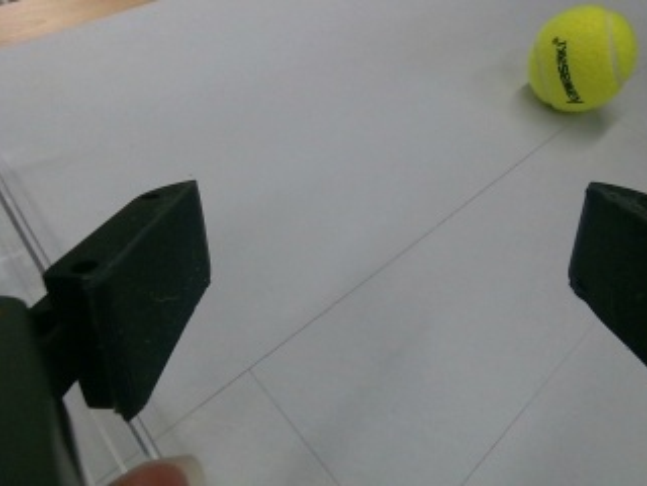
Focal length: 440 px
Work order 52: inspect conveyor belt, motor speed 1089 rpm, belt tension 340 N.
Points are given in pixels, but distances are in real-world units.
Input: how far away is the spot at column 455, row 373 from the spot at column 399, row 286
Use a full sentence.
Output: The straight-line distance between the spot at column 399, row 286 and the spot at column 455, row 373 is 0.048m.
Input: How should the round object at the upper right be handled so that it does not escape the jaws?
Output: Centre the jaws on either side of it and close them gently, as it may roll if nudged.
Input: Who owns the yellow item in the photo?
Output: The photo does not show who owns it, so I cannot tell.
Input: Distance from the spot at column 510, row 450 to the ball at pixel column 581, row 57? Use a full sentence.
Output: From the ball at pixel column 581, row 57 to the spot at column 510, row 450 it is 0.233m.
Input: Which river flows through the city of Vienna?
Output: The Danube
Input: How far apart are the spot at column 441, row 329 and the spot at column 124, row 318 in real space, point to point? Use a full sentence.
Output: From the spot at column 441, row 329 to the spot at column 124, row 318 it is 0.158m.
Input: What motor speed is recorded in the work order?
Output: 1089 rpm
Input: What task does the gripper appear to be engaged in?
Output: Possibly approaching an object to grasp it
